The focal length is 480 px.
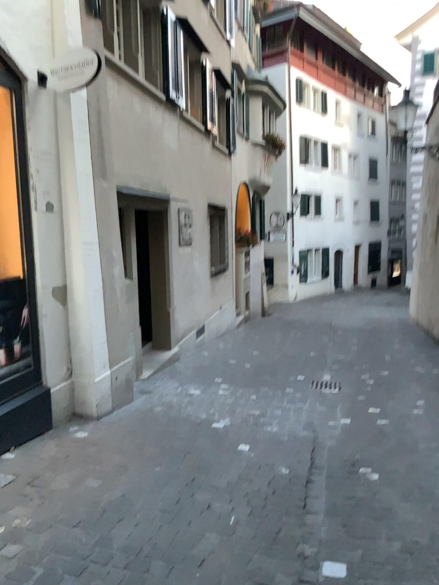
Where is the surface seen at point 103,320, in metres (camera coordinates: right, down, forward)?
(-1.00, 0.29, 4.18)

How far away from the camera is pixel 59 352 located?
12.9 feet

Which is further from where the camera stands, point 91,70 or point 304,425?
point 304,425

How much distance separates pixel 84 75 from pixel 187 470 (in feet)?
9.10

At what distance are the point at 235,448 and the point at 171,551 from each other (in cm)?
140

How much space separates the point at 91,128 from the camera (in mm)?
4078

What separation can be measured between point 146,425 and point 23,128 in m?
2.47

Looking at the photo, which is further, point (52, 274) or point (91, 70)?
point (52, 274)

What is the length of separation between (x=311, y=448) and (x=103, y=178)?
9.30ft

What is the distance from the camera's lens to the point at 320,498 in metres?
2.80

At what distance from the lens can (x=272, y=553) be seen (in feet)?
7.38

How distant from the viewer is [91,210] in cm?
404

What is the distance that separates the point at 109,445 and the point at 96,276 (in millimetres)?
1399

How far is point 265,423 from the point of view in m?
4.19

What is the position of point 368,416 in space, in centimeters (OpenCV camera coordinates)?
(135, 117, 437)

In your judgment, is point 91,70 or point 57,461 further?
point 91,70

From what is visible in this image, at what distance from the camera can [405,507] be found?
2688mm

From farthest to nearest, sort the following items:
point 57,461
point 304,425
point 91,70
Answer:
point 304,425 → point 91,70 → point 57,461

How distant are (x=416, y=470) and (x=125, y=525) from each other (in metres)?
1.93

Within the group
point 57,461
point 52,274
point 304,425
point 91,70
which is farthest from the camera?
point 304,425

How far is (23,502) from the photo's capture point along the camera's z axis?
8.44 ft

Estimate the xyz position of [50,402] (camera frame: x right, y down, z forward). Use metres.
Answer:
(-1.32, 0.91, 3.80)

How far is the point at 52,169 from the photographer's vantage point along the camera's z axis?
3.85 metres
